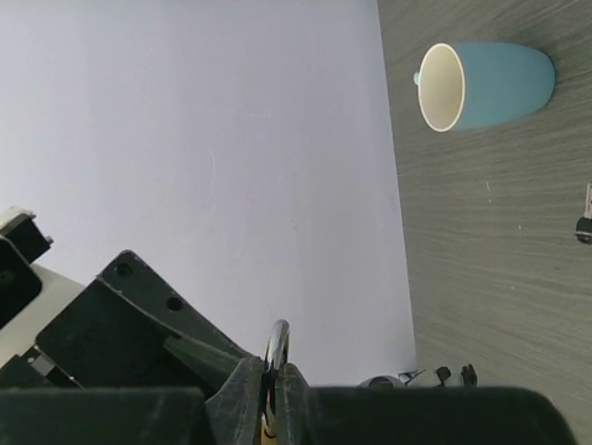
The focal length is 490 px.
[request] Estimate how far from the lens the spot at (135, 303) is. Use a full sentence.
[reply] In camera coordinates, the spot at (135, 303) has a depth of 21.1 centimeters.
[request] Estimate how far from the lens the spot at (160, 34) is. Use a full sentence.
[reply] In camera coordinates, the spot at (160, 34) has a depth of 72.0 centimeters.
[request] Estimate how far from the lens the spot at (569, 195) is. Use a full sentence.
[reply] In camera coordinates, the spot at (569, 195) has a depth of 46.8 centimeters.
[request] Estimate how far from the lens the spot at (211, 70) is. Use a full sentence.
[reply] In camera coordinates, the spot at (211, 70) has a depth of 74.5 centimeters.
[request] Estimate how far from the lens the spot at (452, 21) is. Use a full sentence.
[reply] In camera coordinates, the spot at (452, 21) has a depth of 59.8 centimeters.
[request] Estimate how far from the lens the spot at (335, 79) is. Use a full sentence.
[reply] In camera coordinates, the spot at (335, 79) has a depth of 78.8 centimeters.
